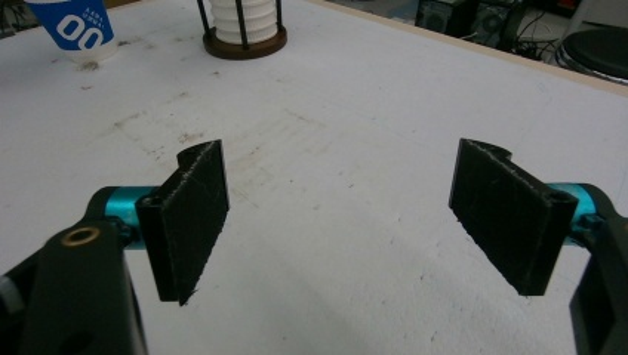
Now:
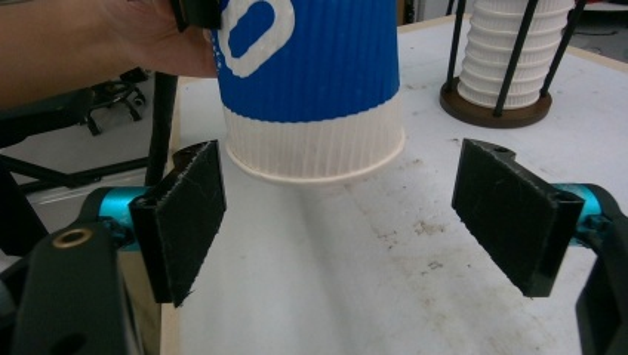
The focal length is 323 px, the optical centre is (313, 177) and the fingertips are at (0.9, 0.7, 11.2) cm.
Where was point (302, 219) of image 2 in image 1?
[74, 160]
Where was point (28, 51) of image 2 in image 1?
out of view
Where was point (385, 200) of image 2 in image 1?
[154, 127]
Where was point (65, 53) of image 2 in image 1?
out of view
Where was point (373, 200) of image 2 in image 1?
[144, 129]
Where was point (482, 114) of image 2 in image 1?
[235, 50]
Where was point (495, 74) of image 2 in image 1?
[233, 14]
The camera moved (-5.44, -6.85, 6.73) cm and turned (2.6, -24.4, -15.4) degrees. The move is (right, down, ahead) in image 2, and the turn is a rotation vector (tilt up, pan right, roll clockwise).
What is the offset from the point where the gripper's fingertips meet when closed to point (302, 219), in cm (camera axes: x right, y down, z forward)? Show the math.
In image 1: (74, 160)
Lens distortion: small
With the camera's turn undone = (74, 160) rotated by (-2.6, 24.4, 15.4) degrees = (251, 141)
Parallax in y = 141 − 219 = -78 px
Pixels from centre = 141 − 177 = -36 px
Depth = (focal length × move down − pixels from centre × move ahead) / parallax = (323 × (-6.85) − (-36) × 6.73) / (-78) = (-2212.55 − (-242.28)) / (-78) = -1970.27 / (-78) = 25.3 cm
Right of the camera = (x − centre x) × depth / focal length = (302 − 313) × 25.3 / 323 = -0.9 cm
Down from the camera = (y − centre y) × depth / focal length = (219 − 177) × 25.3 / 323 = 3.3 cm
From the fingertips = (right, down, depth) − fingertips = (-0.9, 3.3, 25.3) − (0.9, 0.7, 11.2) = (-1.8, 2.6, 14.1) cm
Would the fingertips close on that exact spot? no
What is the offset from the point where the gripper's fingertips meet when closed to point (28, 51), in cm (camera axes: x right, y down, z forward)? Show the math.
In image 1: out of view, so can't triangulate
Depth ≈ 23.5 cm
Right of the camera ≈ -20.9 cm
Down from the camera ≈ -9.3 cm
From the fingertips = (right, down, depth) − fingertips = (-20.9, -9.3, 23.5) − (0.9, 0.7, 11.2) = (-21.8, -10.0, 12.3) cm
Would the fingertips close on that exact spot? no
